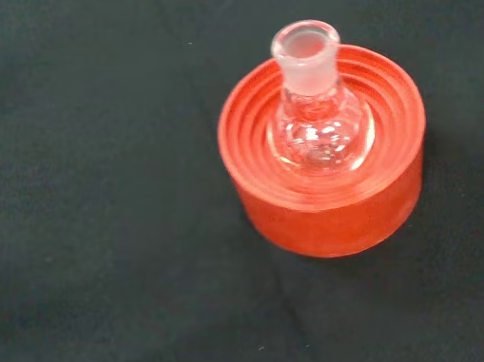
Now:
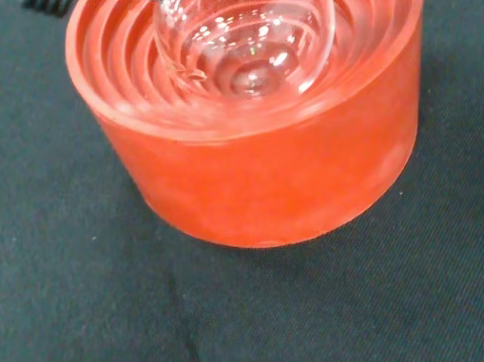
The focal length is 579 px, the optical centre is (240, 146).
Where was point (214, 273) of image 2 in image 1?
[302, 271]
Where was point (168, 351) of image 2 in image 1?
[280, 315]
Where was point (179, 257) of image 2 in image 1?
[280, 261]
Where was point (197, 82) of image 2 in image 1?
[294, 163]
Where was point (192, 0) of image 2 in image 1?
[293, 122]
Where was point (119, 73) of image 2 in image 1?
[248, 158]
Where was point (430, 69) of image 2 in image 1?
[430, 142]
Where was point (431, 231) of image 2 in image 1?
[427, 249]
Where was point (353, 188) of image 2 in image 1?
[383, 226]
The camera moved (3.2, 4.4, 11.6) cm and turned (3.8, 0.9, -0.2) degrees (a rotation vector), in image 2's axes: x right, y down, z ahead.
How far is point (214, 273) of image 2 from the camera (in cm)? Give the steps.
Same point in image 1: (302, 271)
Lens distortion: small
Corrected for the turn = (302, 271) rotated by (-3.8, -0.9, 0.2) degrees = (293, 312)
Shift in x = 293 − 214 = 79 px
Pixels from centre = 293 − 240 = 53 px
Depth = (focal length × move right − pixels from centre × move ahead) / shift = (579 × 3.2 − 53 × 11.6) / 79 = (1852.8 − 614.8) / 79 = 1238 / 79 = 15.7 cm
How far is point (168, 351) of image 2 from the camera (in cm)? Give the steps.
Same point in image 1: (280, 315)
Lens distortion: small
Corrected for the turn = (280, 315) rotated by (-3.8, -0.9, 0.2) degrees = (271, 357)
Shift in x = 271 − 168 = 103 px
Pixels from centre = 271 − 240 = 31 px
Depth = (focal length × move right − pixels from centre × move ahead) / shift = (579 × 3.2 − 31 × 11.6) / 103 = (1852.8 − 359.6) / 103 = 1493.2 / 103 = 14.5 cm
